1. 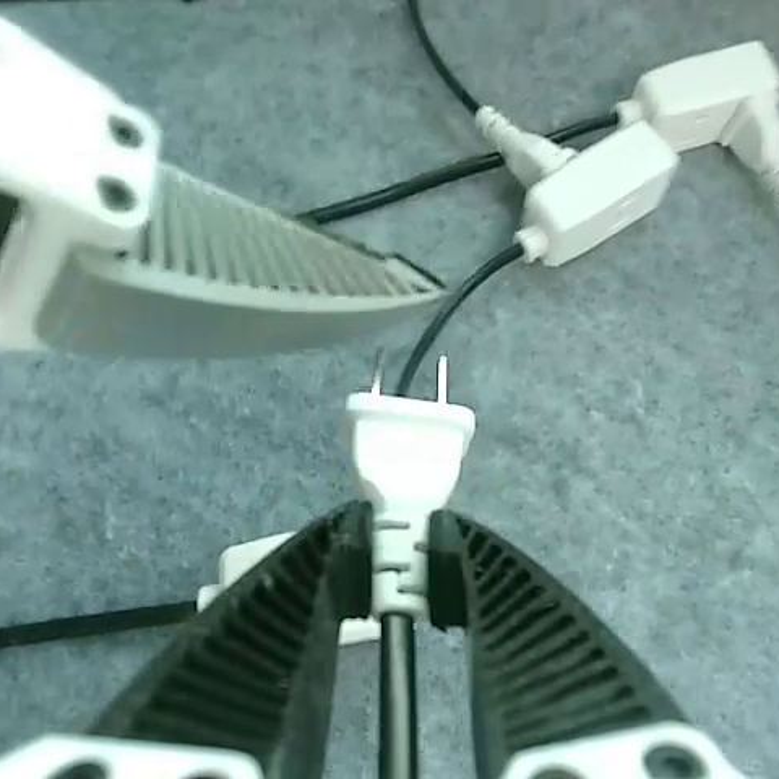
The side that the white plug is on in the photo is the right.
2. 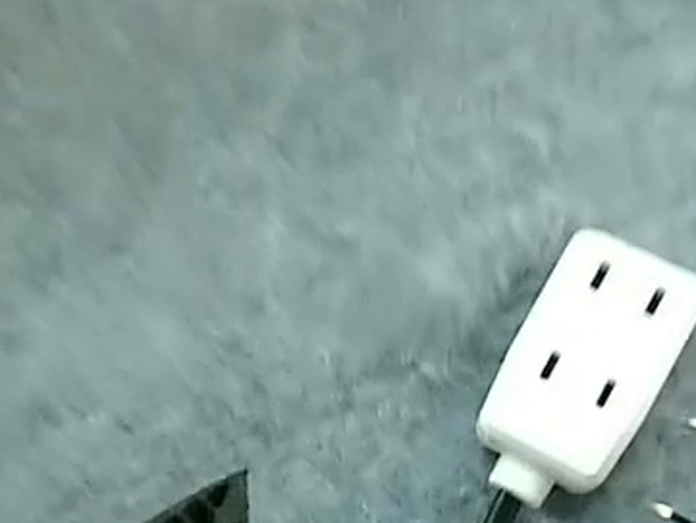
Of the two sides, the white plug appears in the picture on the right.
